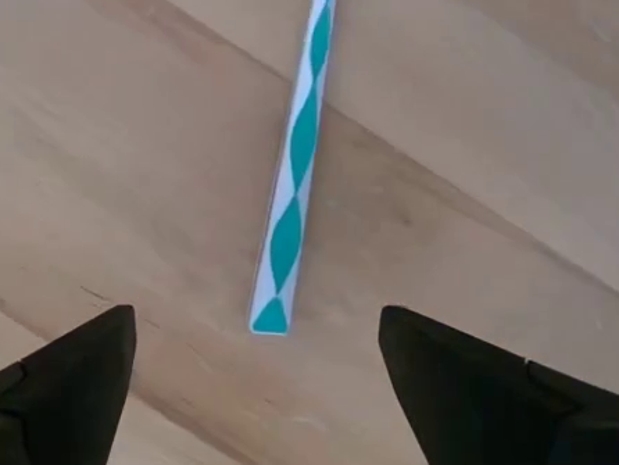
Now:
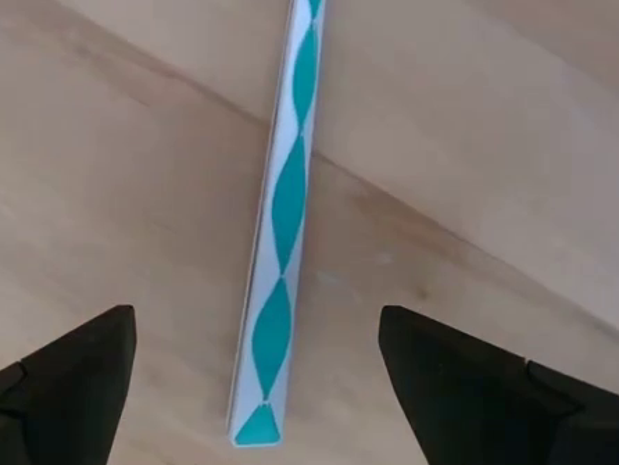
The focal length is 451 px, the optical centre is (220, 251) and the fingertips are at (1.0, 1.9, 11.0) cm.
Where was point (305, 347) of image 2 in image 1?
[312, 261]
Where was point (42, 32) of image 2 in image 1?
[129, 9]
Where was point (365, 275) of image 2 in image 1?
[361, 202]
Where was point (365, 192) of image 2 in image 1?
[365, 137]
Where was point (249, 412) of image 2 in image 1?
[263, 305]
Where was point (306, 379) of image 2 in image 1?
[311, 288]
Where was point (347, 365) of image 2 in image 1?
[346, 282]
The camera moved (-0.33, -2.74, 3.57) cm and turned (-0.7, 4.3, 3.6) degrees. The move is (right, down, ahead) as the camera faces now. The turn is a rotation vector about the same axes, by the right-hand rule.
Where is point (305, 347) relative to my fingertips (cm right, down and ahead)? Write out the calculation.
Same point in image 1: (312, 261)
Lens distortion: small
Corrected for the turn = (312, 261) rotated by (0.7, -4.3, -3.6) degrees = (277, 251)
Shift in y = 251 - 347 = -96 px
Pixels from centre = 251 - 251 = 0 px
Depth = (focal length × move down - pixels from centre × move ahead) / shift = (451 × (-2.74) - 0 × 3.57) / (-96) = (-1235.74 - 0) / (-96) = -1235.74 / (-96) = 12.9 cm
Right of the camera = (x - centre x) × depth / focal length = (305 - 220) × 12.9 / 451 = 2.4 cm
Down from the camera = (y - centre y) × depth / focal length = (347 - 251) × 12.9 / 451 = 2.7 cm
From the fingertips = (right, down, depth) - fingertips = (2.4, 2.7, 12.9) - (1.0, 1.9, 11.0) = (1.4, 0.8, 1.9) cm
Would the fingertips close on that exact spot? no
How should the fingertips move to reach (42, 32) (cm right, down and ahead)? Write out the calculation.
Same point in image 1: (129, 9)
Lens distortion: small
Corrected for the turn = (129, 9) rotated by (0.7, -4.3, -3.6) degrees = (77, 4)
Shift in x = 77 - 42 = 35 px
Pixels from centre = 77 - 220 = -143 px
Depth = (focal length × move right - pixels from centre × move ahead) / shift = (451 × (-0.33) - (-143) × 3.57) / 35 = (-148.83 - (-510.51)) / 35 = 361.68 / 35 = 10.3 cm
Right of the camera = (x - centre x) × depth / focal length = (42 - 220) × 10.3 / 451 = -4.1 cm
Down from the camera = (y - centre y) × depth / focal length = (32 - 251) × 10.3 / 451 = -5.0 cm
From the fingertips = (right, down, depth) - fingertips = (-4.1, -5.0, 10.3) - (1.0, 1.9, 11.0) = (-5.1, -6.9, -0.7) cm
Would the fingertips close on that exact spot? no
